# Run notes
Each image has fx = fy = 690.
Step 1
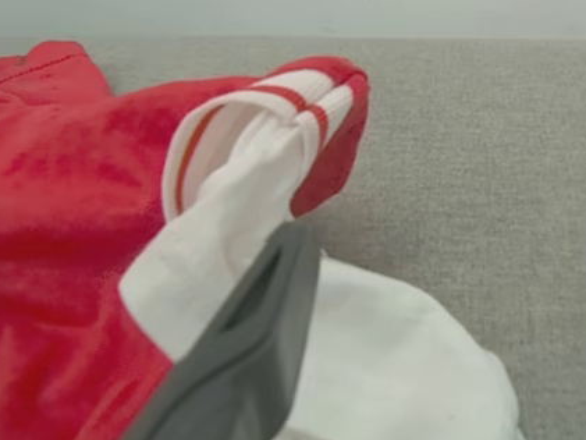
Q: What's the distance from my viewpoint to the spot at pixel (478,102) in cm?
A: The depth is 29.8 centimetres.
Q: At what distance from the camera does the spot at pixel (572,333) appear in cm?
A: About 18.4 centimetres from the camera.
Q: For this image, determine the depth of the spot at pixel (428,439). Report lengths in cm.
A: It's 14.7 centimetres away.
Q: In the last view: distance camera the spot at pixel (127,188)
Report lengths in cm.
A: Depth: 20.1 centimetres.
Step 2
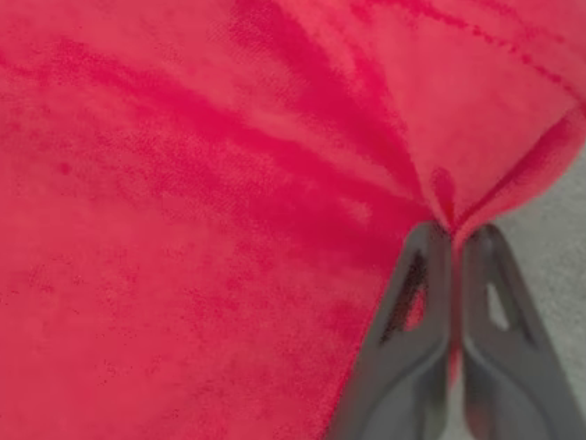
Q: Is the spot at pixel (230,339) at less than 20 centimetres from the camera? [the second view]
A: Yes.
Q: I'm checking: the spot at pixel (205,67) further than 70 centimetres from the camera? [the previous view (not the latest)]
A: No.
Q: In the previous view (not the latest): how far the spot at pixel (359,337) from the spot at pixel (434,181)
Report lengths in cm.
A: Roughly 10.1 centimetres.
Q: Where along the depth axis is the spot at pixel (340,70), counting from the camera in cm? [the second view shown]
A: Its depth is about 15.1 centimetres.
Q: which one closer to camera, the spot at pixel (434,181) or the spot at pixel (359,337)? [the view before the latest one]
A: The spot at pixel (359,337) sits closer.
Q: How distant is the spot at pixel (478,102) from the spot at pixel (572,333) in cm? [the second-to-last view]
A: About 14.3 centimetres.
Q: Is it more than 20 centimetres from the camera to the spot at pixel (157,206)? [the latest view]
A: No.
